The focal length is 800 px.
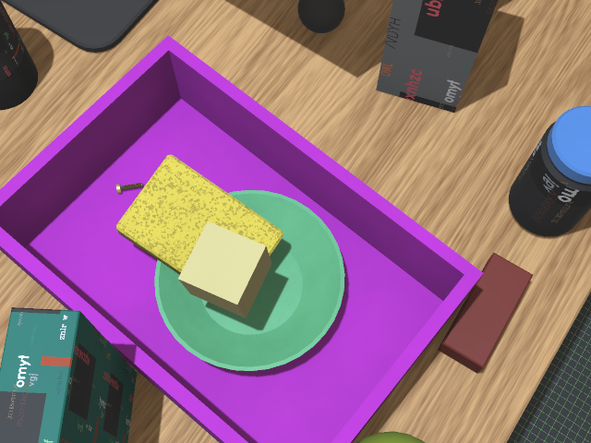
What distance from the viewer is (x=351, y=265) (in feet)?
2.072

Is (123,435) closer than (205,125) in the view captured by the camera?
Yes

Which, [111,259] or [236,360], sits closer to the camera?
[236,360]

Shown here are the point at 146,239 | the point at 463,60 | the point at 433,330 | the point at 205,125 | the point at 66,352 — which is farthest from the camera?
the point at 205,125

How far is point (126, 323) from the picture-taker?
2.012ft

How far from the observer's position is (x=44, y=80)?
69.4 centimetres

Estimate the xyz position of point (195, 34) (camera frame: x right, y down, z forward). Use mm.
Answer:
(-89, -166, 713)

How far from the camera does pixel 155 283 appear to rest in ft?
1.957

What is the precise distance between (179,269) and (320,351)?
12.4cm

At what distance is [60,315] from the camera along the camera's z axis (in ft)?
1.438

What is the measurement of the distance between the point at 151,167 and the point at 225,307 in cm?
16.3

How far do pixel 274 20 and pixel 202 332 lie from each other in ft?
0.966

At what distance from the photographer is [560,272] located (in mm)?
633

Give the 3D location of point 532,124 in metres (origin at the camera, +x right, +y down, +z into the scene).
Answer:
(0.204, -0.084, 0.683)

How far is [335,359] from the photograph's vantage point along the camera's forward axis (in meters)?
0.604

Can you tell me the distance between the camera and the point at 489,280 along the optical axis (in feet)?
1.990

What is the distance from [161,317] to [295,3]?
311 mm
